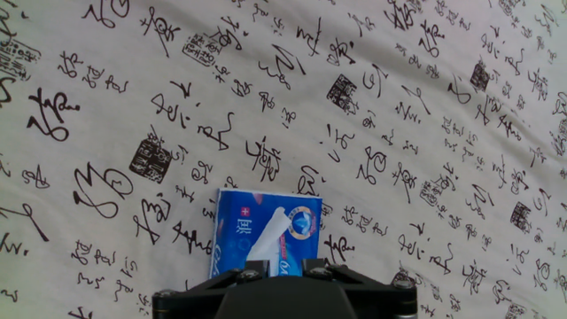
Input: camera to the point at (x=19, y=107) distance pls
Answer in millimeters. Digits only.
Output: 324
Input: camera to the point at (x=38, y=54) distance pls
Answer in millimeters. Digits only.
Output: 329
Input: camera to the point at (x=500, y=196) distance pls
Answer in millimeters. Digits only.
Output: 528
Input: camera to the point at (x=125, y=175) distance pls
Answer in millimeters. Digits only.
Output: 350
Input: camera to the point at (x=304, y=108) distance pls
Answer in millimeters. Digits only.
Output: 423
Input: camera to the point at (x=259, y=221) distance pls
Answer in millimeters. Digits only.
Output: 349
